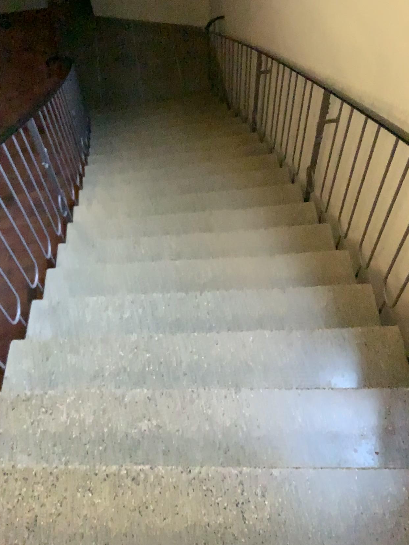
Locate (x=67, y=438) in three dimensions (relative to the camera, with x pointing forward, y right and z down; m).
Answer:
(1.78, -0.46, 0.56)

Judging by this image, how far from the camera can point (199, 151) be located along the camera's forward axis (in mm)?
4681

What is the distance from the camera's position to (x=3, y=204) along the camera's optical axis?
88.1 inches

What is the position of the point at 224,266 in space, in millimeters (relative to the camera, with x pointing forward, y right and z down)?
(2820, 106, -34)

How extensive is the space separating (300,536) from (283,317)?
1028mm

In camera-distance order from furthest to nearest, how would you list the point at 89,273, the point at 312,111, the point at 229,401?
the point at 312,111 → the point at 89,273 → the point at 229,401

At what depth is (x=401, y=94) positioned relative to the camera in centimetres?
222

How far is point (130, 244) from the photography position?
3122 millimetres

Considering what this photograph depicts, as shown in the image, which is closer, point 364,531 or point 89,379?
point 364,531

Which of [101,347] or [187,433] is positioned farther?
[101,347]

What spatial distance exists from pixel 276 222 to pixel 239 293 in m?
0.86

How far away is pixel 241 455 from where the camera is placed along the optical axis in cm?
167

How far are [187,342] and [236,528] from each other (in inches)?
33.7

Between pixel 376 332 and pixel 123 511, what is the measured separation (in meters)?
1.24

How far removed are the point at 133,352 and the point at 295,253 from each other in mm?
1150

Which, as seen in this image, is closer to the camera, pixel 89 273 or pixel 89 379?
pixel 89 379

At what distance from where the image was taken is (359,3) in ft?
8.15

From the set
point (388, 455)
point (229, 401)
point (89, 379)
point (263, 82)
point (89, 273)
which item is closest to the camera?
point (388, 455)

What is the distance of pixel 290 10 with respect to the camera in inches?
141

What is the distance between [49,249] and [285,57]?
2283 millimetres

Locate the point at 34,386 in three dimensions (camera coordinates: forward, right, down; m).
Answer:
(2.00, -0.64, 0.43)

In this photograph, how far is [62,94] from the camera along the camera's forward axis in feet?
12.3

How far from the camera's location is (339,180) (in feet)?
9.62
